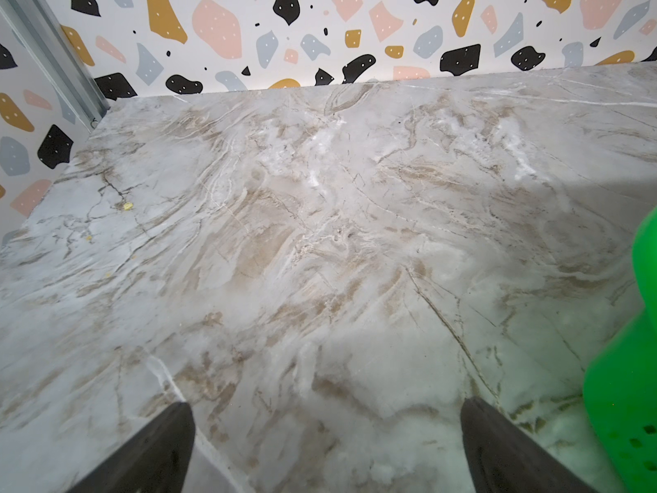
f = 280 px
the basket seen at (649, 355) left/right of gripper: Right
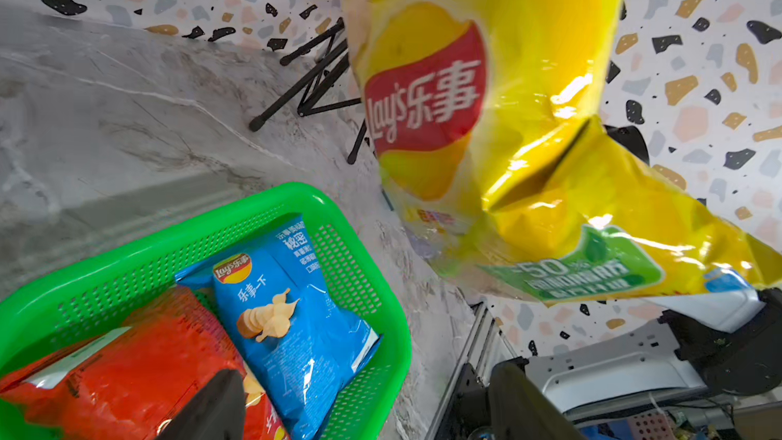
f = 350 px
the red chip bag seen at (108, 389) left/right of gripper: Left
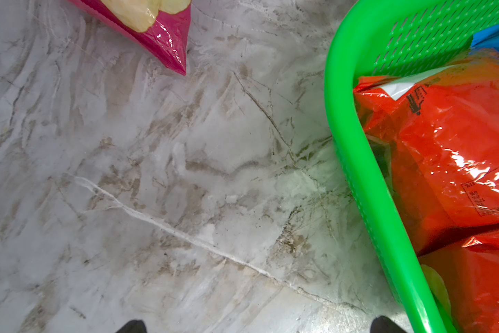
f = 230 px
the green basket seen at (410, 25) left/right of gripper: Right
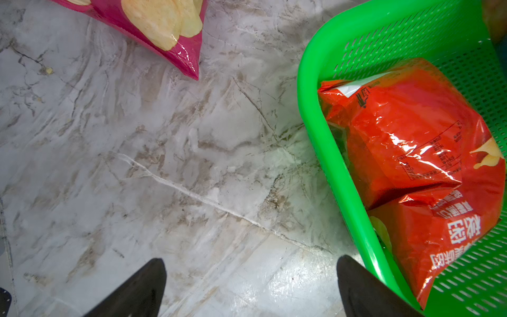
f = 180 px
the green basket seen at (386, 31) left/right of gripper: Right
